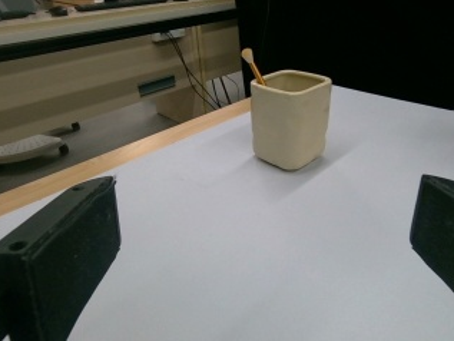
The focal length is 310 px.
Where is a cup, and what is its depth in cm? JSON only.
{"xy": [290, 101], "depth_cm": 34.9}
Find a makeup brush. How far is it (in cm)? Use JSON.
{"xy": [247, 53], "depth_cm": 37.6}
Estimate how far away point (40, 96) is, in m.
1.259
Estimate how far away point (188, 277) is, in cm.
27.4
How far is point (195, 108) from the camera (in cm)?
184.9
